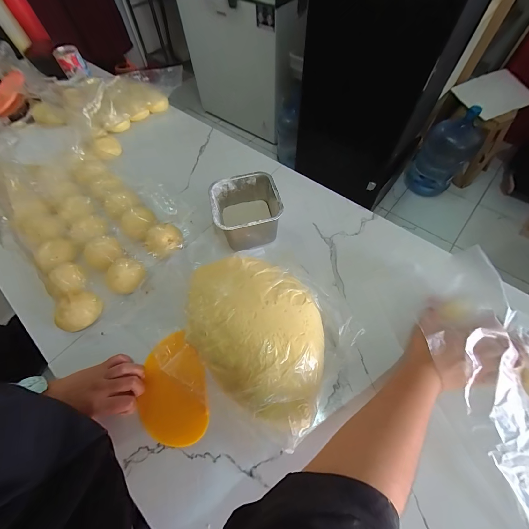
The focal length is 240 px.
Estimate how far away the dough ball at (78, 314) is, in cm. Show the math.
Edge pixels: (54, 310), (102, 310)
Actual size ≈ 8.0 cm
Size in pixels = 102 - 54 = 48 px
Distance = focal length · actual size / size in pixels = 240 · 8.0 / 48 = 40.0 cm
